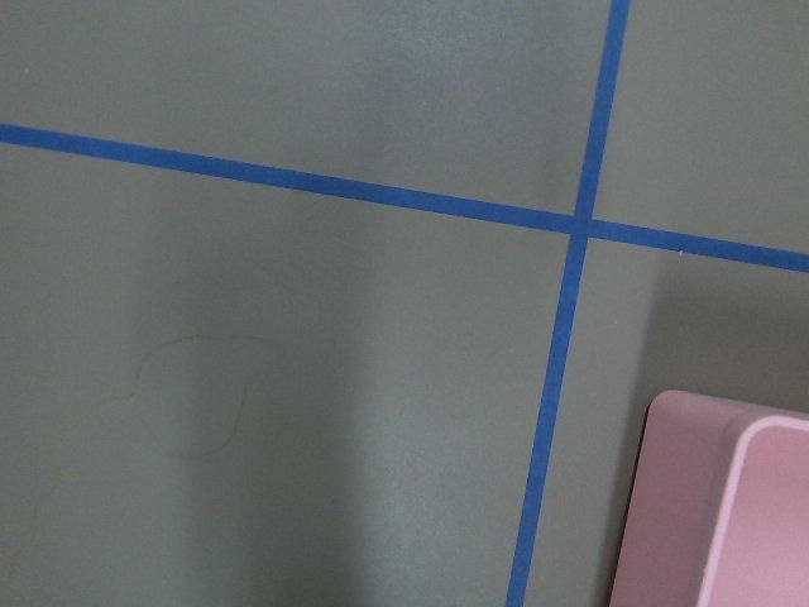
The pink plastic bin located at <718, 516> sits 8.9 inches from the camera.
